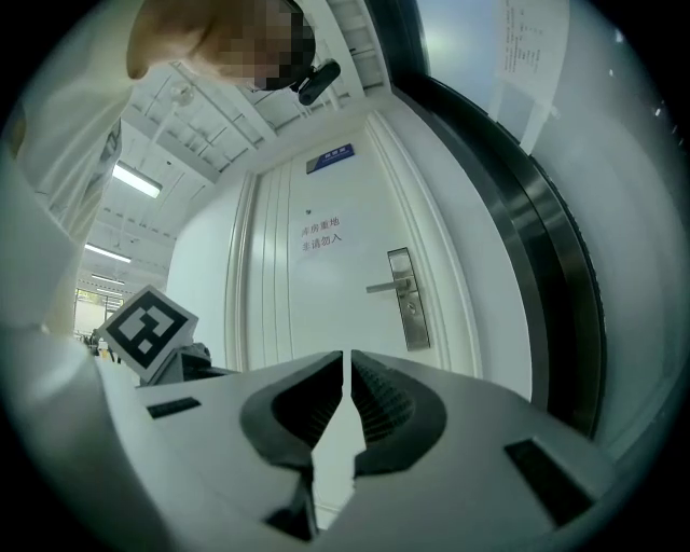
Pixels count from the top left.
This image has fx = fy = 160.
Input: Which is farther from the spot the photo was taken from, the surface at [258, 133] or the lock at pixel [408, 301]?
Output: The surface at [258, 133]
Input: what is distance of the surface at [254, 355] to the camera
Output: Around 65 cm
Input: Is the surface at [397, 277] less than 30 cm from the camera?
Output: No
